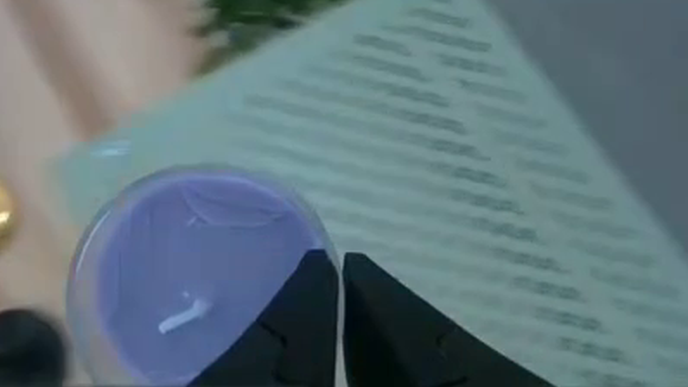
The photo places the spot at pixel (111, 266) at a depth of 0.126 m.
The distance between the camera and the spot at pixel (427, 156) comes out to 0.269 m.
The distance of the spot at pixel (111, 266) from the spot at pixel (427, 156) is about 0.174 m.
